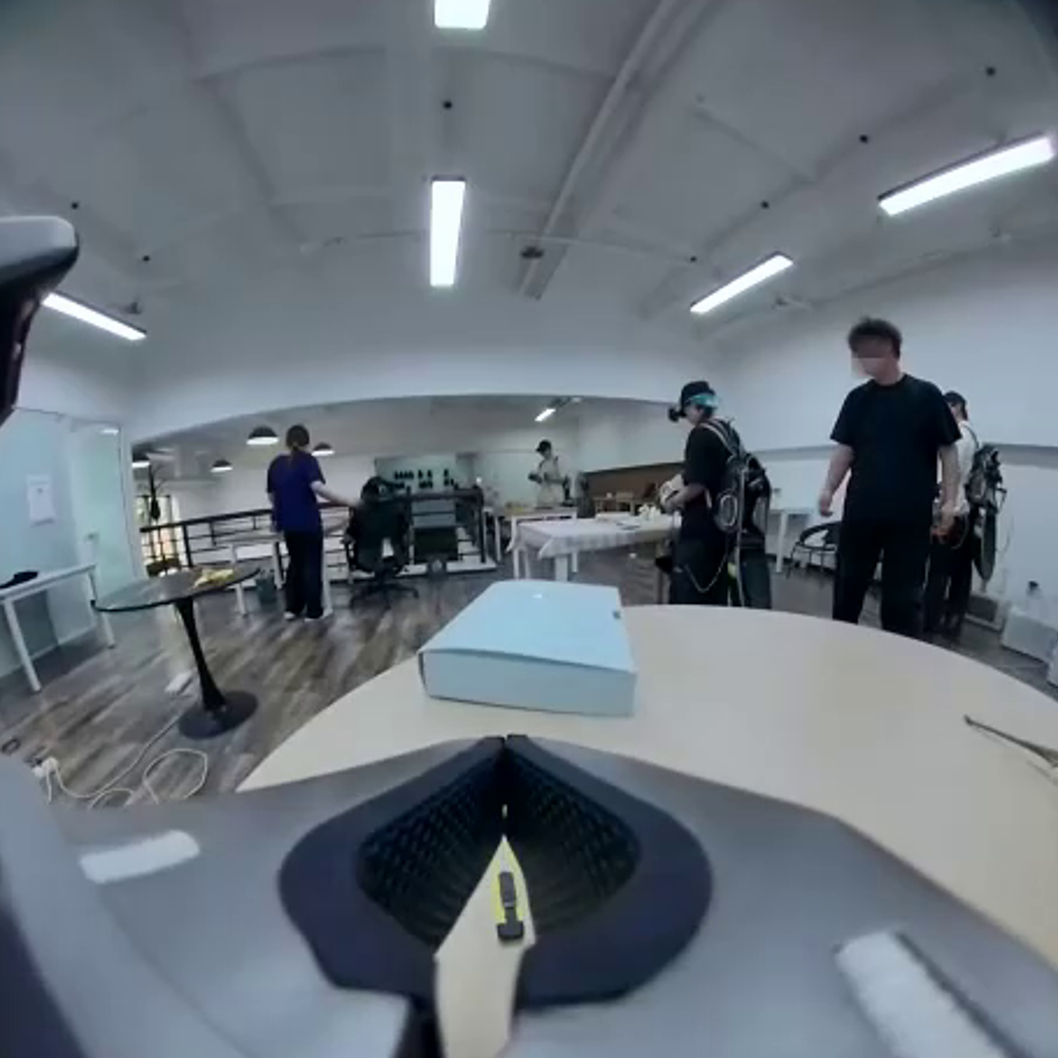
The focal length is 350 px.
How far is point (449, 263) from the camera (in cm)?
221.4
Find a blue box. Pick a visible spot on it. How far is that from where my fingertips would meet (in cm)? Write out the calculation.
Where the fingertips would meet: pixel (485, 727), depth: about 10.7 cm
Blue box: pixel (538, 649), depth: about 37.4 cm
Forward = object depth - fingertip depth = 37.4 - 10.7 = 26.7 cm
Right of the fingertips: about 4.1 cm
Down from the fingertips: about 4.2 cm
Distance = sqrt(forward^2 + right^2 + down^2) = sqrt(26.7^2 + 4.1^2 + 4.2^2) = 27.3 cm
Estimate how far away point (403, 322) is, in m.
3.552
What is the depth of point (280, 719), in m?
1.465
